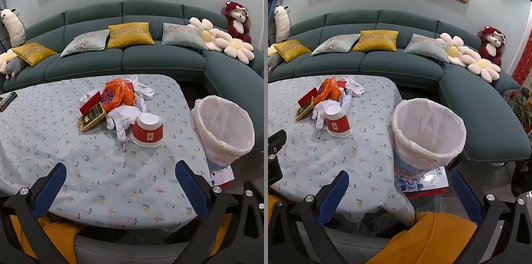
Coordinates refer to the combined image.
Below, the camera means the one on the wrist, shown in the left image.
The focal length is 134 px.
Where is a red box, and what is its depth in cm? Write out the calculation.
Position in the image: (90, 104)
Opposite edges: (81, 113), (100, 94)
Apparent size = sqrt((100 - 81)**2 + (113 - 94)**2) = 27 px
True size ~ 9.0 cm
Distance = focal length * true size / apparent size = 134 * 9.0 / 27 = 44.7 cm
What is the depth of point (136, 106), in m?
0.417
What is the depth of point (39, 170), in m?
0.312
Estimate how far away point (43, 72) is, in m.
1.017
